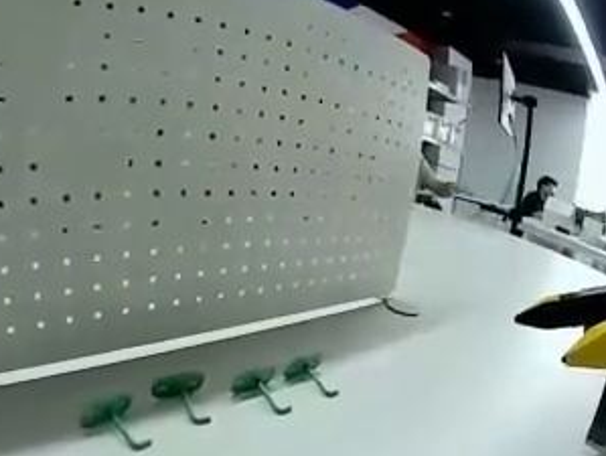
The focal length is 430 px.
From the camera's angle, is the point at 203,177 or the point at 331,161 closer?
the point at 203,177

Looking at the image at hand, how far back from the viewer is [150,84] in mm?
319

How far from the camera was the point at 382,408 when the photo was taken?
0.358 meters

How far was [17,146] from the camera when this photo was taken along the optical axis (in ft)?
0.837

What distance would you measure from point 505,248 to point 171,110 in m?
1.410

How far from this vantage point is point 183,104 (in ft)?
1.126

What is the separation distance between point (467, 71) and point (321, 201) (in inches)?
203.27

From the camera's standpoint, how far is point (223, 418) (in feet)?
0.994

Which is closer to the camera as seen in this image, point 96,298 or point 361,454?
point 361,454

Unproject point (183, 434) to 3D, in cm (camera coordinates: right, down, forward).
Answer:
(-8.3, 14.8, 27.5)

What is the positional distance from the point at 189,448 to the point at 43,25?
328 millimetres

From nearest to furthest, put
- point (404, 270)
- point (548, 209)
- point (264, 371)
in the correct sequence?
point (264, 371), point (404, 270), point (548, 209)

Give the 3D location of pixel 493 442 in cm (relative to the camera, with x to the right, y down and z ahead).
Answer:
(18.6, 17.9, 33.1)

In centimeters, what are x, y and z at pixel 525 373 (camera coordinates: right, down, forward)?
(30.0, 16.5, 48.3)

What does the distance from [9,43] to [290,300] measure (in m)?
0.391

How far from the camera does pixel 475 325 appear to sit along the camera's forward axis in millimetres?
617

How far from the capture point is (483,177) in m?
4.998

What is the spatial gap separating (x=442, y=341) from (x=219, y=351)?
29.9 cm

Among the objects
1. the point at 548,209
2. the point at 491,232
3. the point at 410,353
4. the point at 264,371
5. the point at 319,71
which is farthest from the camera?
the point at 548,209

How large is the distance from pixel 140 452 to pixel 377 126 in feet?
1.470

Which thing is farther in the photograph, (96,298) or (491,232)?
(491,232)

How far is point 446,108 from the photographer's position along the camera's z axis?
15.193 feet

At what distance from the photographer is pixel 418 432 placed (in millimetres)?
331
